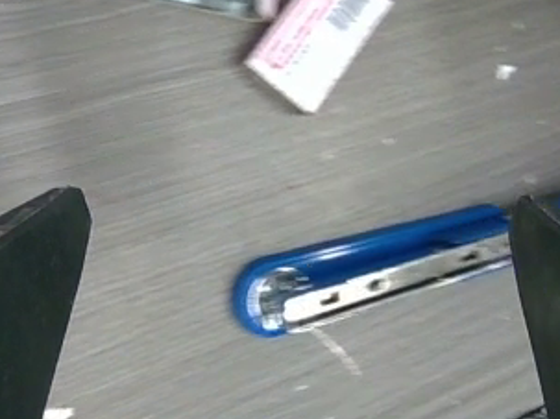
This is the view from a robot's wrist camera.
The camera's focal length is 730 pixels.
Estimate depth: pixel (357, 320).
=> About 37.1 cm.
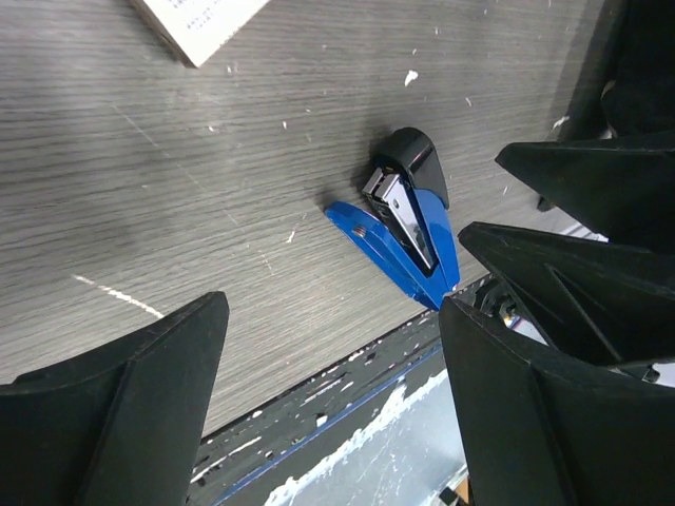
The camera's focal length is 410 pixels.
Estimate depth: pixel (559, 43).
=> About 31.4 cm.
